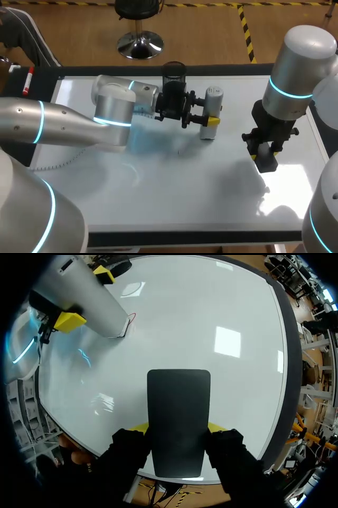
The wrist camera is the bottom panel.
Input: Say the depth of the black eraser located at (178, 419). Use centimetres.
Output: 8 cm
Input: Say the depth of the surface at (104, 346). Use centimetres.
Output: 17 cm
Input: Say the depth of the surface at (249, 310). Use centimetres.
Output: 15 cm
Input: Say the depth of the surface at (143, 420). Use centimetres.
Output: 17 cm
Input: Say the depth of the surface at (128, 412). Use centimetres.
Output: 17 cm
Input: Say the depth of the surface at (160, 321). Use centimetres.
Output: 16 cm
Input: What's the z-distance of the surface at (182, 329) from the camera, in centimetres?
Output: 16 cm
Input: Please report the distance between the lens and the surface at (209, 337). Use centimetres.
Output: 16 cm
